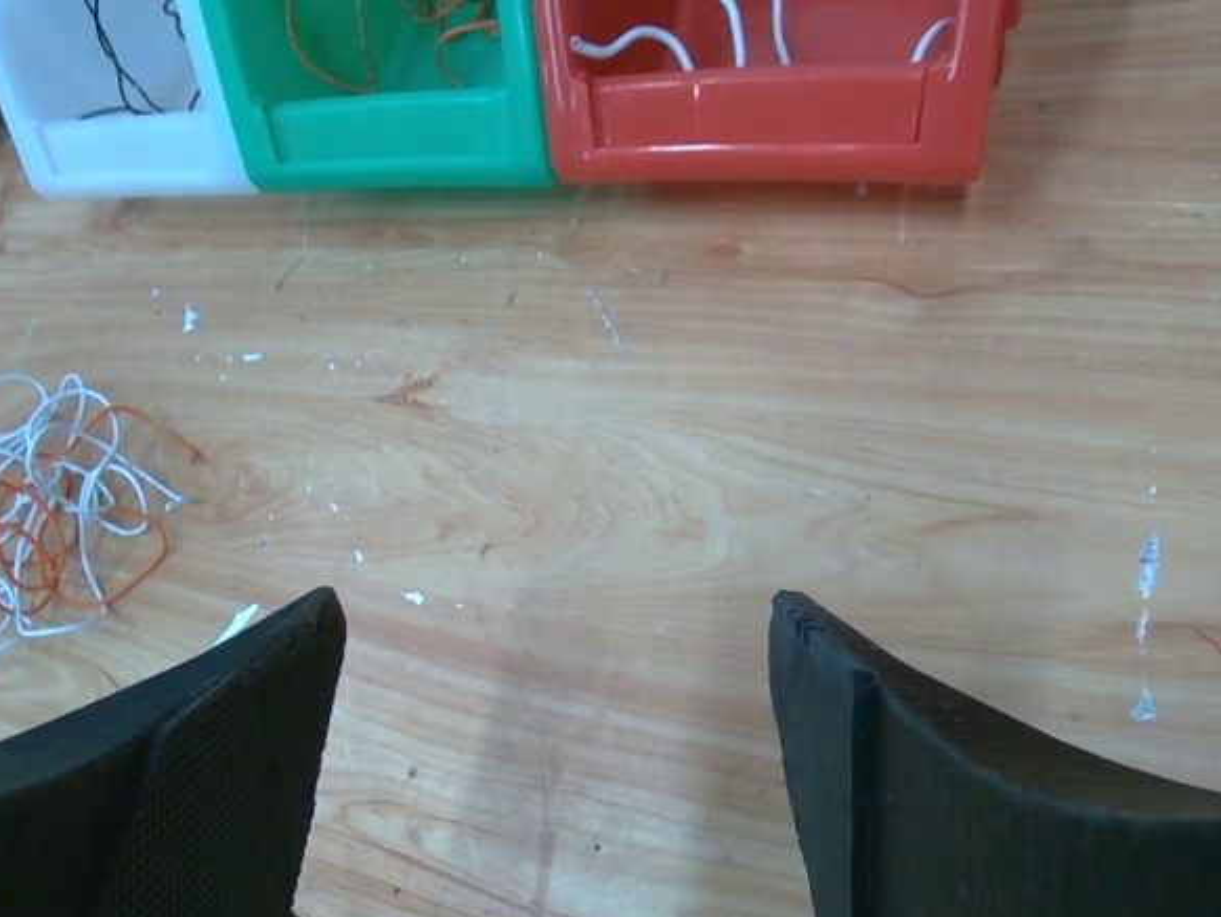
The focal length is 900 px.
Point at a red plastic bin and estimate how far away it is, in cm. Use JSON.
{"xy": [846, 116], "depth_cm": 23.1}
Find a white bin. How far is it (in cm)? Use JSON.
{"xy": [122, 135], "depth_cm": 33.8}
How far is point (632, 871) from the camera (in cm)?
21.9
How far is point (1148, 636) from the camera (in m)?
0.20
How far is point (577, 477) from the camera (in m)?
0.26
